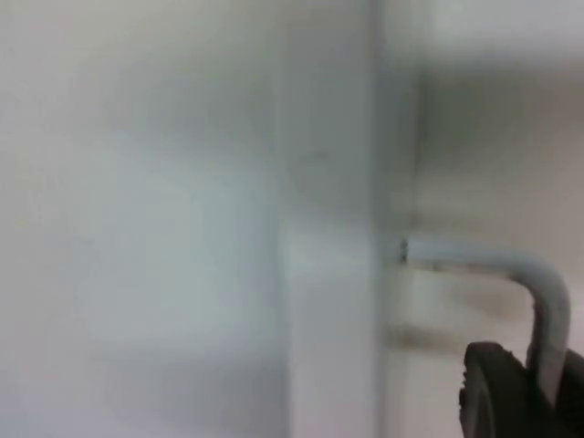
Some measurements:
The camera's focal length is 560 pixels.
Say the depth of pixel <68, 312>. Round it. Spell it out.
eight inches
What is the depth value of pixel <57, 80>? Round it. Spell it out.
six inches
how far is it pixel <516, 104> to pixel <163, 312>
Round it. Spell it out.
five inches
